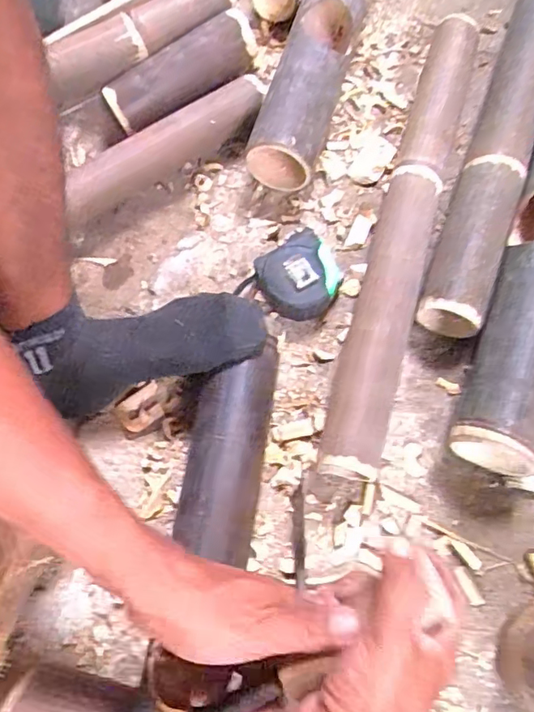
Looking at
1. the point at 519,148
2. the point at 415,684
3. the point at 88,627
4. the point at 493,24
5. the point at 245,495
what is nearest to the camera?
the point at 415,684

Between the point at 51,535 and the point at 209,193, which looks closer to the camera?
the point at 51,535

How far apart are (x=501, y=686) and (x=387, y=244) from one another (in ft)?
1.337

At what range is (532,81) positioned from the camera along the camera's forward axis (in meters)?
0.577

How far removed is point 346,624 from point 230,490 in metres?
0.152

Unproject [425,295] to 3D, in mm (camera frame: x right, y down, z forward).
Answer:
(151, -58, 512)

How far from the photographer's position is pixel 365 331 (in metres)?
0.506

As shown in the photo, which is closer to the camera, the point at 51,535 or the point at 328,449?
the point at 51,535

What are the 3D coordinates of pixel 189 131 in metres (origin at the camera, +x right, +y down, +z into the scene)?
(-0.087, -0.250, 0.601)

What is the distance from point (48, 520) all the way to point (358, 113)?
561 millimetres

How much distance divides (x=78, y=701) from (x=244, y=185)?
0.524 metres

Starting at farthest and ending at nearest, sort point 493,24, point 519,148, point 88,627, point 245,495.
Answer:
point 493,24
point 519,148
point 88,627
point 245,495

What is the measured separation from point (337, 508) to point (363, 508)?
24 millimetres

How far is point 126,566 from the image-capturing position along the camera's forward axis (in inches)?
11.83

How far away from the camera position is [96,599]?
49.0cm

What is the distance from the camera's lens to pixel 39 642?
1.550ft

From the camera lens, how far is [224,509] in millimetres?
431

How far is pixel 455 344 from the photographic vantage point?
0.542m

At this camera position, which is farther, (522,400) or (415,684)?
(522,400)

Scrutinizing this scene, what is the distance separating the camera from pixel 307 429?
0.518 m

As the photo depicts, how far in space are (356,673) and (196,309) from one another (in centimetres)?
32.0

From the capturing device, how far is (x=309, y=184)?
0.598 meters

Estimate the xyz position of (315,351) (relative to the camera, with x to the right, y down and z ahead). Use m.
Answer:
(0.050, -0.004, 0.552)
